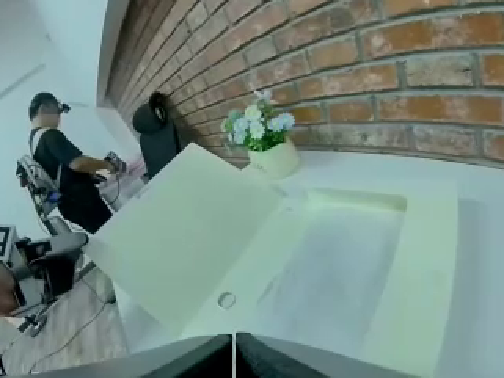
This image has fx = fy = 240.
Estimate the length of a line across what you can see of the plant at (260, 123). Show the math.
Real size ≈ 12.1 cm
Opposite edges: (233, 142), (278, 113)
Size in the image = √((278 - 233)² + (142 - 113)²) = 54 px
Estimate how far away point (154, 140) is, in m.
1.196
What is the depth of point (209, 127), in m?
0.968
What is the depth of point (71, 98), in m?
2.038
